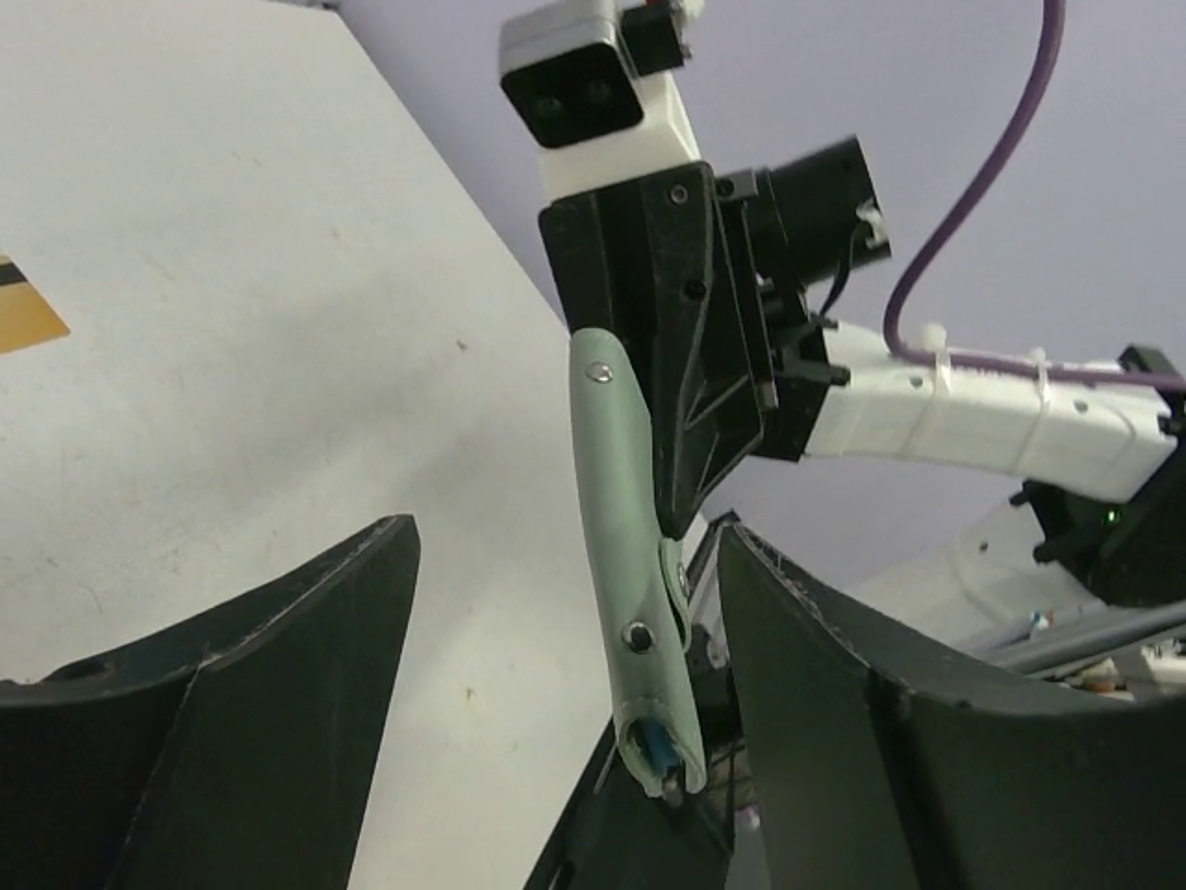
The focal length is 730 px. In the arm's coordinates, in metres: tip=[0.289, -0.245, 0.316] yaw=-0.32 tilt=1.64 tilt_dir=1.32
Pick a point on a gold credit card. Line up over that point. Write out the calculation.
Gold credit card: at (30, 323)
Where the gripper would land: (69, 844)
Offset right in the image ≈ -0.136 m
Offset up in the image ≈ 0.226 m
Image right, in the arm's axes = (cos(yaw), sin(yaw)) = (cos(-0.32), sin(-0.32)) = (0.949, -0.315)
Image up, in the arm's axes = (-sin(yaw), cos(yaw)) = (0.315, 0.949)
Move = offset right × image right + offset up × image up = -0.136 × (0.949, -0.315) + 0.226 × (0.315, 0.949) = (-0.058, 0.257) m
Target = tip + move = (0.289, -0.245) + (-0.058, 0.257) = (0.231, 0.012) m
Length of the move = √((-0.058)² + 0.257²) = 0.263 m
Lined up to begin with (within 0.02 m)? 0.263 ≥ 0.02, so no
